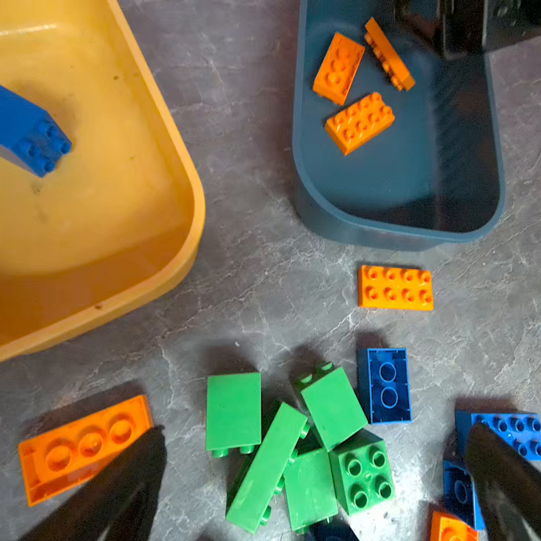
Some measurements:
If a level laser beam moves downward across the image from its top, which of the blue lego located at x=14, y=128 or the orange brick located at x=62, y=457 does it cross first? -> the blue lego
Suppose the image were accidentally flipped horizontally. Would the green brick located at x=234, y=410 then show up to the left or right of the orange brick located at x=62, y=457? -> left
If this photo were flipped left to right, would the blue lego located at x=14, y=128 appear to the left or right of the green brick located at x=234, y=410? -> right
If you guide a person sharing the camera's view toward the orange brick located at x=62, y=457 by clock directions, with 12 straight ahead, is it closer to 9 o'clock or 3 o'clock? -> 9 o'clock
